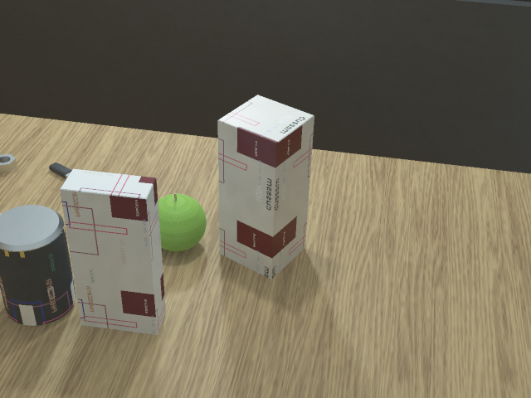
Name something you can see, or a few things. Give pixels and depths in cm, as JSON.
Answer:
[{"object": "box", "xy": [264, 183], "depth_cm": 81.0}, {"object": "nut", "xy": [7, 163], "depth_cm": 103.3}]

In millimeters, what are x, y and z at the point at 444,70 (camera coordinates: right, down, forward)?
(290, -210, 1256)

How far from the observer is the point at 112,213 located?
2.355ft

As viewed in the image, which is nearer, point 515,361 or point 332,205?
point 515,361

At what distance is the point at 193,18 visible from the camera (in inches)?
50.40

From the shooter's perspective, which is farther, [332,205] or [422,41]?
[422,41]

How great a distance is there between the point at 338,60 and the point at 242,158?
523mm

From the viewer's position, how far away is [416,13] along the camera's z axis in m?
1.21

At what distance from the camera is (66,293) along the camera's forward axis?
0.81 metres

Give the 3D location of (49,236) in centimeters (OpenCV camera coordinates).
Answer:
(-21.2, 3.7, 76.0)

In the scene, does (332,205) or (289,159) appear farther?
(332,205)

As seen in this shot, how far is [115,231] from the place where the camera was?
73.0 centimetres

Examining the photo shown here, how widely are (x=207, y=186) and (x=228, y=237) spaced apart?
152 mm

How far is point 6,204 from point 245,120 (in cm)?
36.6

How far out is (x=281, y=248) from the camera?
872 mm

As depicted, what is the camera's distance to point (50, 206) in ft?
3.22

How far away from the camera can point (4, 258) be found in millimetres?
755

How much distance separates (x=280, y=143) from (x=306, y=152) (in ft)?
0.21
